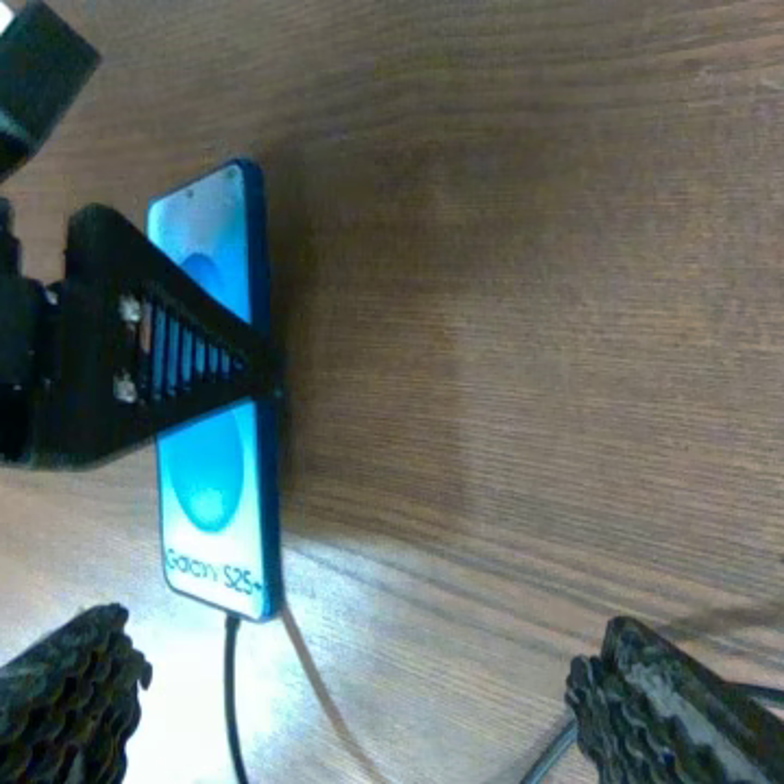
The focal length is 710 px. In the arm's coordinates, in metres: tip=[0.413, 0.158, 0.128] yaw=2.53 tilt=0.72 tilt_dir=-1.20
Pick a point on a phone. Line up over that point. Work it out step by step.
Phone: pixel (207, 221)
Spot straight below the gripper: (649, 492)
Error right in the image: about -0.141 m
Error up in the image: about 0.087 m
Image right, in the arm's axes = (cos(yaw), sin(yaw)) = (cos(2.53), sin(2.53)) = (-0.819, 0.574)
Image up, in the arm's axes = (-sin(yaw), cos(yaw)) = (-0.574, -0.819)
Move = error right * image right + error up * image up = -0.141 * (-0.819, 0.574) + 0.087 * (-0.574, -0.819) = (0.066, -0.152) m
Target = tip + move = (0.413, 0.158) + (0.066, -0.152) = (0.479, 0.006) m
Length of the move = sqrt(0.066^2 + (-0.152)^2) = 0.166 m
Lined up before the move (within 0.02 m)? 0.166 >= 0.02, so no
